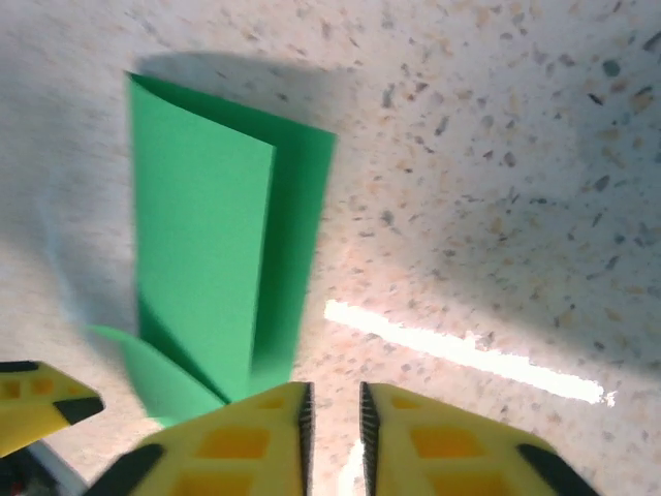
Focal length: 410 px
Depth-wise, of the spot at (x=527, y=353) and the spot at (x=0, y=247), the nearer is the spot at (x=527, y=353).
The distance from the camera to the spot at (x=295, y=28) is 11.2 cm.
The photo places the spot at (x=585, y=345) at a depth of 9.5 cm.
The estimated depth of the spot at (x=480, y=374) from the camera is 11.2 cm.
